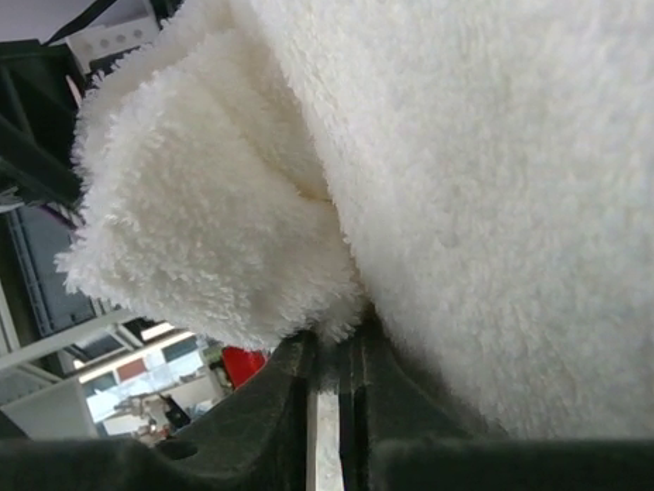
What's the range from the camera to the spot at pixel (254, 230) in m? Answer in a sentence. Answer: The distance from the camera to the spot at pixel (254, 230) is 0.125 m.
Is the spot at pixel (33, 462) more in the foreground than the spot at pixel (353, 319)? Answer: yes
The towel located at (216, 234) vs the spot at pixel (284, 435): is the first one nearer the camera? Answer: no
Which has the larger depth value, the spot at pixel (231, 157) or the spot at pixel (415, 419)? Answer in a sentence. Answer: As for the spot at pixel (231, 157) and the spot at pixel (415, 419), the farther away is the spot at pixel (231, 157).
